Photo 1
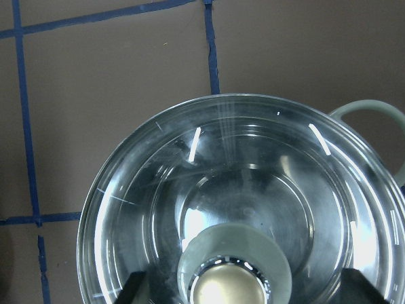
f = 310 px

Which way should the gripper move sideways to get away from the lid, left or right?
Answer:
left
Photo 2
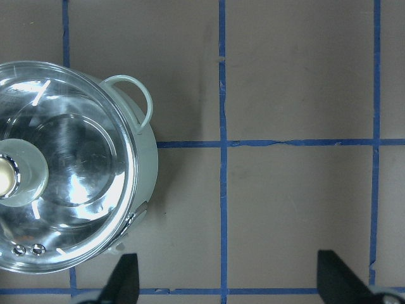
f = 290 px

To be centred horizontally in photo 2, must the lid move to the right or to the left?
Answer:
right
